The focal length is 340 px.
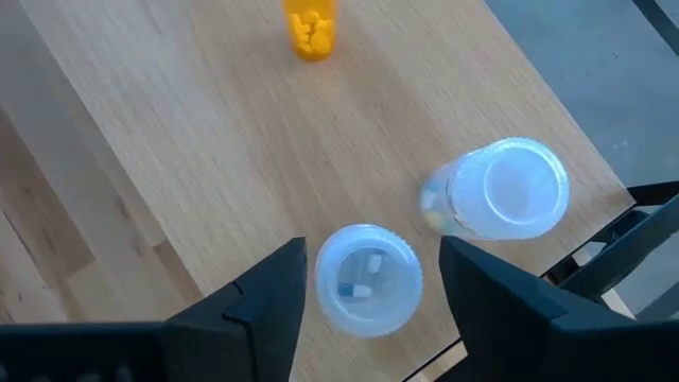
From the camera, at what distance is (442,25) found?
0.178 meters

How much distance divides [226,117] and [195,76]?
0.026m

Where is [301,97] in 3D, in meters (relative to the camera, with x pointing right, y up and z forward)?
(-0.023, 0.047, 0.173)

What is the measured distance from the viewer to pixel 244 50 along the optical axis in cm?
17.4

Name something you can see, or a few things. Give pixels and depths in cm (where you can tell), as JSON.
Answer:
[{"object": "clear bottle", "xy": [365, 278]}, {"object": "orange bottle", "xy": [311, 25], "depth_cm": 16.1}]

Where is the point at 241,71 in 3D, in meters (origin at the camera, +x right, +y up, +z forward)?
(-0.053, 0.060, 0.172)

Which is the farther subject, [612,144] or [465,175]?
[612,144]

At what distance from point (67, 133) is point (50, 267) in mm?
119

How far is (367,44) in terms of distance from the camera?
0.585 feet

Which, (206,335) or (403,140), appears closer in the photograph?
(206,335)

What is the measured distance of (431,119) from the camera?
0.563 feet

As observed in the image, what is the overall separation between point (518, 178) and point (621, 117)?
1.461 m

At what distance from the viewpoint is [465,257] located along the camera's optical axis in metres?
0.088

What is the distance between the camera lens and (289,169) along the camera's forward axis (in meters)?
0.165

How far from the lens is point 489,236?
4.52 inches

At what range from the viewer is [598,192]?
169 millimetres

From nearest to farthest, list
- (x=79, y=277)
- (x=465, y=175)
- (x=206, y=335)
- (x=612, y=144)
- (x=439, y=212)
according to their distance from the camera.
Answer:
(x=206, y=335), (x=465, y=175), (x=439, y=212), (x=79, y=277), (x=612, y=144)

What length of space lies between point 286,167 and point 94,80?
0.103 m
